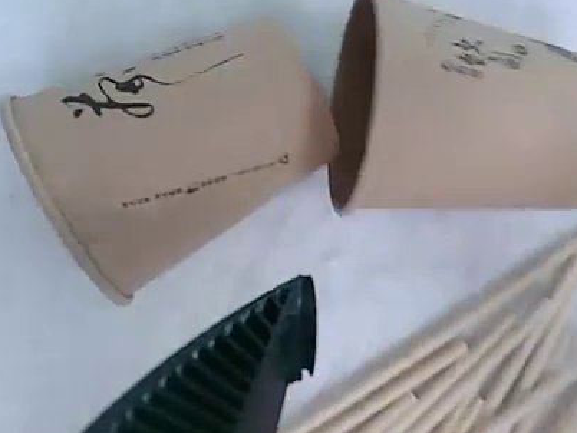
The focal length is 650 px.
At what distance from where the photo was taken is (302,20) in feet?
0.815

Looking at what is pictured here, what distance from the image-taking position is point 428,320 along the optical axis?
0.804 feet

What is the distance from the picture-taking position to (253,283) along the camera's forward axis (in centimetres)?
24.7

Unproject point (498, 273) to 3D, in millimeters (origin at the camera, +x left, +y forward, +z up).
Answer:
(-82, 245, -22)

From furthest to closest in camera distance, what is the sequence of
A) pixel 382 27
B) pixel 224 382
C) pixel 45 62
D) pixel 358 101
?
1. pixel 45 62
2. pixel 358 101
3. pixel 382 27
4. pixel 224 382

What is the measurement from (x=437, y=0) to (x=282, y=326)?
0.174m

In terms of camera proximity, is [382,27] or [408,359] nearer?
[382,27]

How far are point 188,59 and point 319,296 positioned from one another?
100 mm

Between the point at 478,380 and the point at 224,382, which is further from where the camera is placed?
the point at 478,380

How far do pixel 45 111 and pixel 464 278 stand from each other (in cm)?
15.6

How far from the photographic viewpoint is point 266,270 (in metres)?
0.247

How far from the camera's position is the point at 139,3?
0.820 ft

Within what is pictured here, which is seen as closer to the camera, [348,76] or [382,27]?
[382,27]

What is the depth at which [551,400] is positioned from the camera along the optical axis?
9.58 inches

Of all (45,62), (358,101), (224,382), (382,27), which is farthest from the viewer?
(45,62)

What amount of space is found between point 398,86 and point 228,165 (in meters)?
0.053

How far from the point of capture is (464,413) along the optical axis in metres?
0.242

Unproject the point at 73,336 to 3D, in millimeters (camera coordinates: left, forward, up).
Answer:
(78, 247, -44)

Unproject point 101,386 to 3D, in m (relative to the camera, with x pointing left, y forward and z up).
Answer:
(0.068, 0.247, -0.063)

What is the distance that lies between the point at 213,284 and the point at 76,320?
0.166 ft

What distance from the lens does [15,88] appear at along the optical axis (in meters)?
0.250

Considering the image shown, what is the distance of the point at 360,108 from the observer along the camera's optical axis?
215 millimetres

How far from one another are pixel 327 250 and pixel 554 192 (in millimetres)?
87
